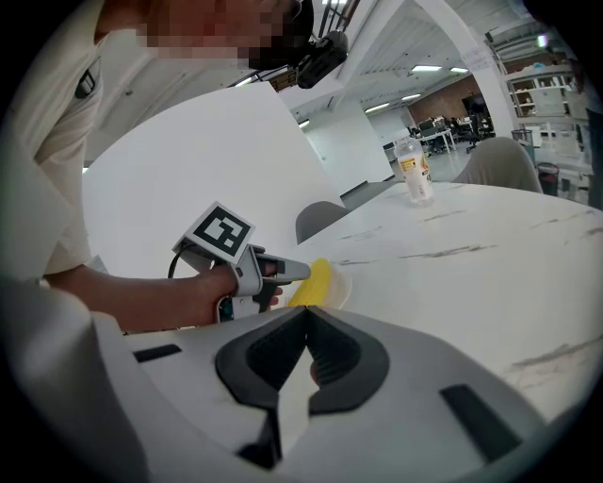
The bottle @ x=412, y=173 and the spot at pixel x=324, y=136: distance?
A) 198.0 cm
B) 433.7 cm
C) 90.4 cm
B) 433.7 cm
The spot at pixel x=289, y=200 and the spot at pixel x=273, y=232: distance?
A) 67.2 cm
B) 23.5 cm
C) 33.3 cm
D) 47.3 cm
C) 33.3 cm
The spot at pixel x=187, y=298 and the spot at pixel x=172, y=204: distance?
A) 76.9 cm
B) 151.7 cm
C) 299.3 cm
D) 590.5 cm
B) 151.7 cm
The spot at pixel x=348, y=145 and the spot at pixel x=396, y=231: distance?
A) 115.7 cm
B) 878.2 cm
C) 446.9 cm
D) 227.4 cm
C) 446.9 cm
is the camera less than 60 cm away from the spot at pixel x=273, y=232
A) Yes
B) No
B) No
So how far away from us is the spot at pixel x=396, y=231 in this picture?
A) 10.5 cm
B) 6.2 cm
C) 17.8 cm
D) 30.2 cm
D) 30.2 cm
